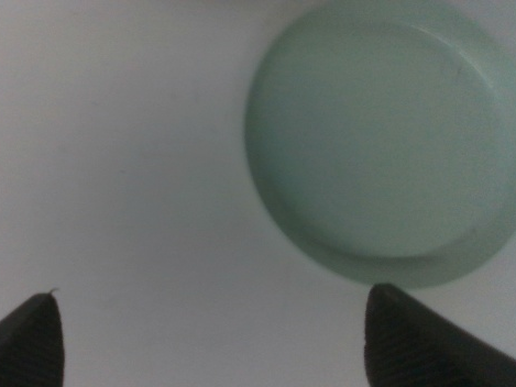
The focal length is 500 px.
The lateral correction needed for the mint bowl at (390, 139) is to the right.
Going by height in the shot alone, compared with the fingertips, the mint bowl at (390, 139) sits higher.
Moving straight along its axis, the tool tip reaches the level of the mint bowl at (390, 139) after 19.7 centimeters.
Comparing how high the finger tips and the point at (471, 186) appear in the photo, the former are lower.
